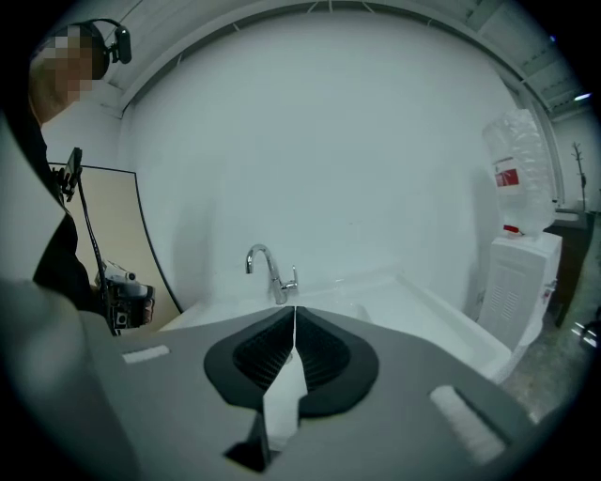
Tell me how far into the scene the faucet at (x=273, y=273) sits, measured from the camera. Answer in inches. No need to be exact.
21 inches
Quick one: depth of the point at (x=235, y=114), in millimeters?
542 millimeters
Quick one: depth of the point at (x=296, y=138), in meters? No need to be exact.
0.53 meters
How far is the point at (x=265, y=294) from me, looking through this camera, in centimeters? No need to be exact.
62 centimeters
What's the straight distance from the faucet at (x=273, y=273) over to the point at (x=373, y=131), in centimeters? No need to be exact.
72 centimeters
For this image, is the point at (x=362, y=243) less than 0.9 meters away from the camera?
yes
